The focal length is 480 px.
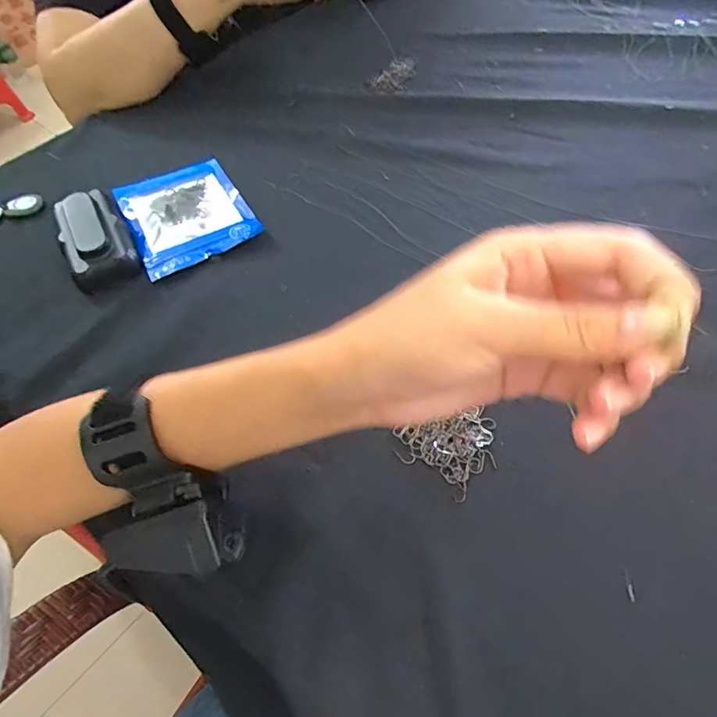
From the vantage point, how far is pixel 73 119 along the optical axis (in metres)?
0.590

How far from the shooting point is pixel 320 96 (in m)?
0.718

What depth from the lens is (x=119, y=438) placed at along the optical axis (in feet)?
0.683

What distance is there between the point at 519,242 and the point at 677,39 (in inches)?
23.82

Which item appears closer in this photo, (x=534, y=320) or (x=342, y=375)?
(x=534, y=320)

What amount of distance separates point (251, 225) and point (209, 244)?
0.038 metres

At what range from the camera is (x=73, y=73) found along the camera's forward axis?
51.6cm

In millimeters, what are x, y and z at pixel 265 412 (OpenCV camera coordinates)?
(-40, 23, 206)

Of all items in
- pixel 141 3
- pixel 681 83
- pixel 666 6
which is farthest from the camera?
pixel 666 6

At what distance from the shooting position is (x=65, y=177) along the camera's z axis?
54.8 cm

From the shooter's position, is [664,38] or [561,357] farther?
[664,38]

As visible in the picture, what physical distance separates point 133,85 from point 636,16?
65.2 centimetres

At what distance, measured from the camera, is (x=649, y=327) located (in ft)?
0.455

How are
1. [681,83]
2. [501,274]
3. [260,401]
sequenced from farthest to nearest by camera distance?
[681,83]
[260,401]
[501,274]

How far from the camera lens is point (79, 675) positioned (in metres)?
0.917

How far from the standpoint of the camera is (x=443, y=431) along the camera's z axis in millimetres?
286

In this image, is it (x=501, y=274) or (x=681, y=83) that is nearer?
(x=501, y=274)

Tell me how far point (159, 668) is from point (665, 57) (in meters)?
1.323

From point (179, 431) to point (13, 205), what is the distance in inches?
15.71

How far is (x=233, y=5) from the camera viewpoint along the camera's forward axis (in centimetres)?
49.5

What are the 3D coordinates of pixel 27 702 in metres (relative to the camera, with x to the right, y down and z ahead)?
(-0.599, 0.623, 0.867)

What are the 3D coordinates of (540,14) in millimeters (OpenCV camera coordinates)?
(242, -458, 637)

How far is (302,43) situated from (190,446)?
662 mm
